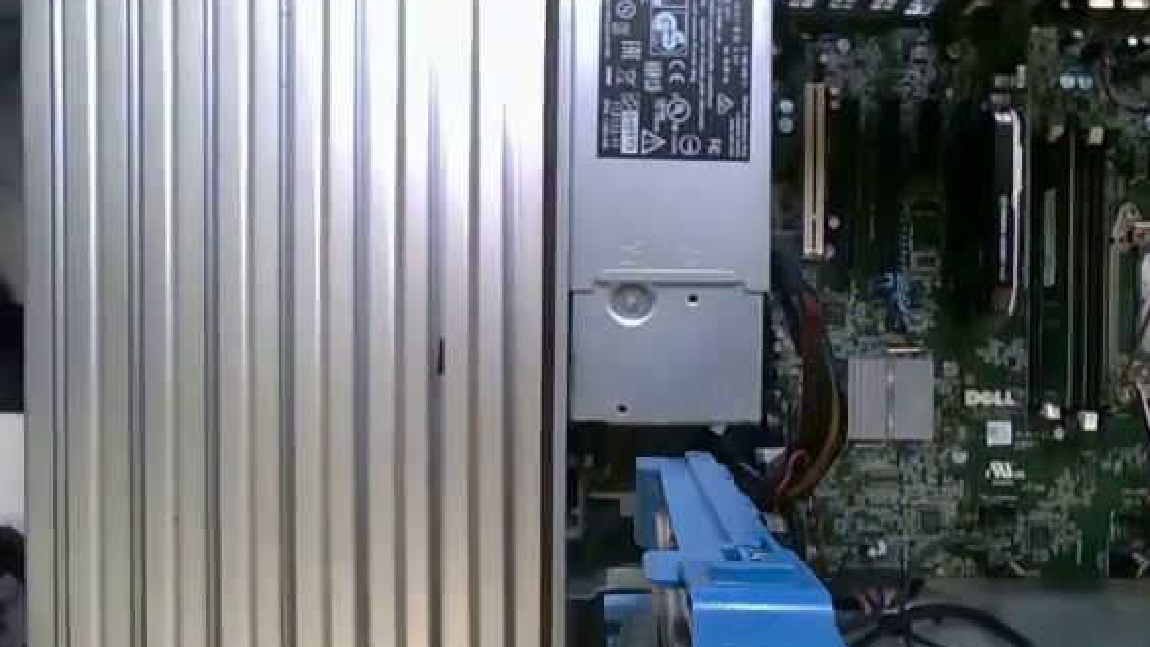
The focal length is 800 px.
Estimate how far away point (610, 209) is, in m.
0.260
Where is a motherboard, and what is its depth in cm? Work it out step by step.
Location: (1053, 264)
Edges: (1039, 23), (1039, 574)
Size in pixels = 574 − 23 = 551 px
Physical size ≈ 28.5 cm
Depth = focal length × physical size / size in pixels = 800 × 28.5 / 551 = 41.4 cm
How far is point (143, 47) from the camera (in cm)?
42.3
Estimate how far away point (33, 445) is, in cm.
42.2
